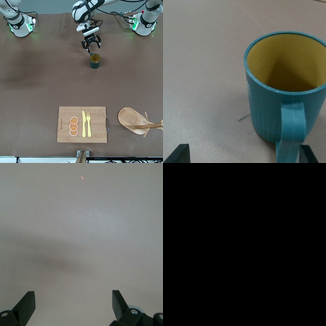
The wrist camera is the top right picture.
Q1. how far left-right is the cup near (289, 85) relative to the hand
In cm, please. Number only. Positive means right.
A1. 5.2

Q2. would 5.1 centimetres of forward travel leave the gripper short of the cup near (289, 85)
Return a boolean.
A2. True

